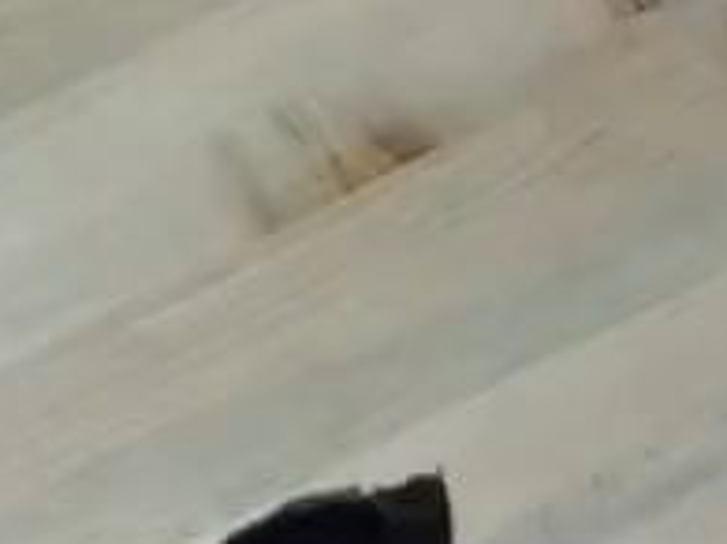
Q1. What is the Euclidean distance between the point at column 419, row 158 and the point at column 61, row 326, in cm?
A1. Just about 15 cm.

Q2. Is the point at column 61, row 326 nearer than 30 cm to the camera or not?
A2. no

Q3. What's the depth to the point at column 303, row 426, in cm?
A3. The depth is 49 cm.

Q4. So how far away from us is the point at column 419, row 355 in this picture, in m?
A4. Maybe 0.49 m.

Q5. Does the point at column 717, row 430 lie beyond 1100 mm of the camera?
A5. no

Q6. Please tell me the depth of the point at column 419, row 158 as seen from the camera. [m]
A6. Estimated at 0.51 m.

